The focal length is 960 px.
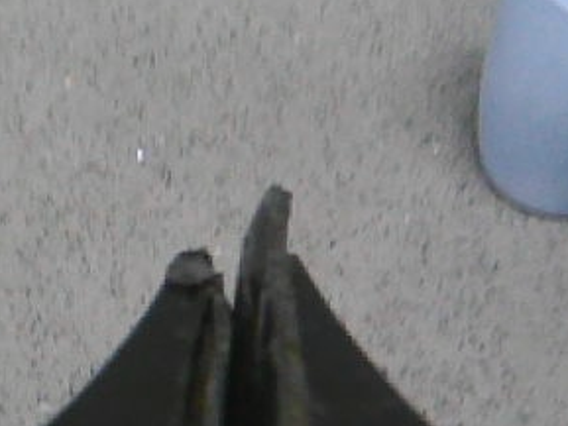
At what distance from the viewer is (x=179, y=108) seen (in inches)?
14.83

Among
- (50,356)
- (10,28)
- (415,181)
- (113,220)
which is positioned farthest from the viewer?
(10,28)

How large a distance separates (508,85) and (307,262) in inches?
3.58

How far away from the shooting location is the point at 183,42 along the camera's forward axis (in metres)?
0.399

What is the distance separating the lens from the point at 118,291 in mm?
325

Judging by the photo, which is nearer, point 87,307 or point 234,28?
point 87,307

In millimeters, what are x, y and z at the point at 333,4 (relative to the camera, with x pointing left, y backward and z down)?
(-22, -423, -92)

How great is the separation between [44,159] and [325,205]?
0.105 m

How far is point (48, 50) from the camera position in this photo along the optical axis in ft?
1.279

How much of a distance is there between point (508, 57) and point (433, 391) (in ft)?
0.360

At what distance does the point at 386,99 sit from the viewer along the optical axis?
1.283ft

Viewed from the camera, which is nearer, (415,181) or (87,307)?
(87,307)

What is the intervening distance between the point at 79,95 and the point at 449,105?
149mm

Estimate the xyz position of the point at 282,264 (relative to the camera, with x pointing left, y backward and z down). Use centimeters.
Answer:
(0.0, -11.2, 0.6)

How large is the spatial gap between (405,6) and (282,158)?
108 mm

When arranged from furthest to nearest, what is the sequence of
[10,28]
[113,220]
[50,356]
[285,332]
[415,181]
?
[10,28] > [415,181] > [113,220] > [50,356] > [285,332]

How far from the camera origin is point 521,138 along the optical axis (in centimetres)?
33.1

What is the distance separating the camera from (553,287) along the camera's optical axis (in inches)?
13.54

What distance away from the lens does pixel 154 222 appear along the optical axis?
34.3 cm

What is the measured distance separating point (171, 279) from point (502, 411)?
0.739ft

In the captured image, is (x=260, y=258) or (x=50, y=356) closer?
(x=260, y=258)

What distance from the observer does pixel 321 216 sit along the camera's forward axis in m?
0.352

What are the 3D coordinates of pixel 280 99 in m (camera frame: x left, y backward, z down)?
(0.002, -0.385, -0.046)
